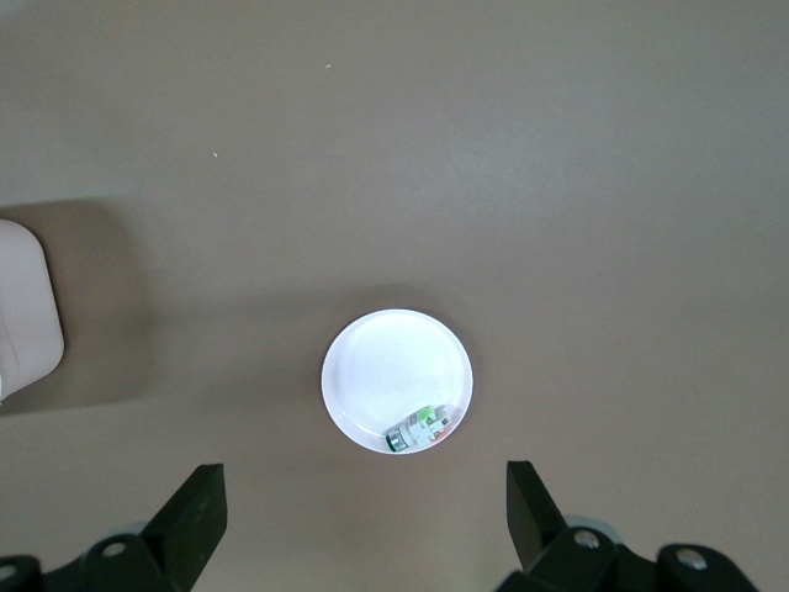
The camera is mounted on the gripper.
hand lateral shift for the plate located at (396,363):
Right by 0.013 m.
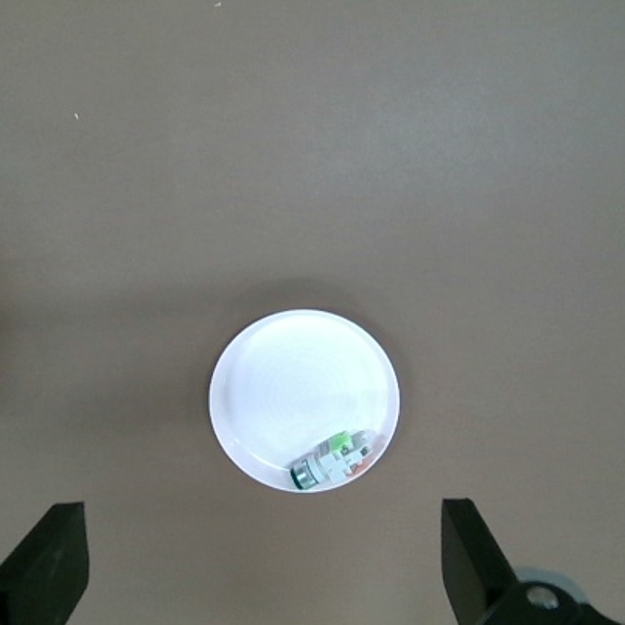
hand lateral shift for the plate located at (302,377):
Right by 0.013 m.
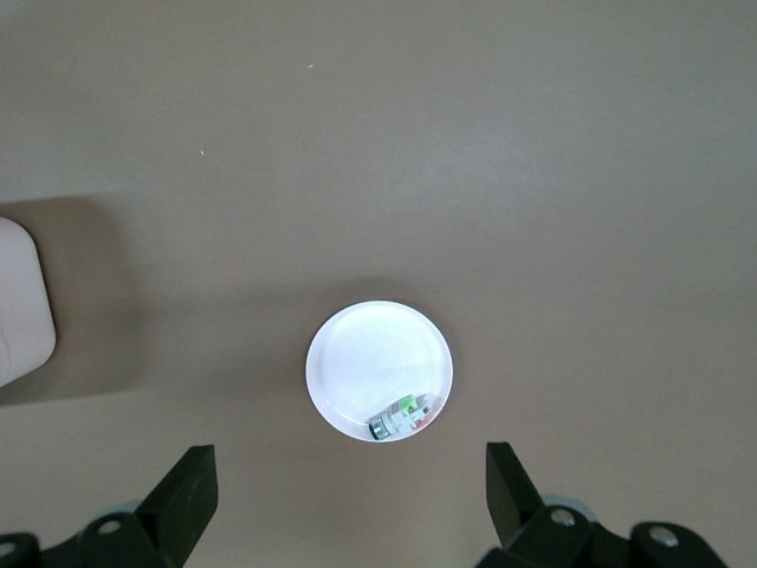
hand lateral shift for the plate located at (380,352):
Right by 0.013 m.
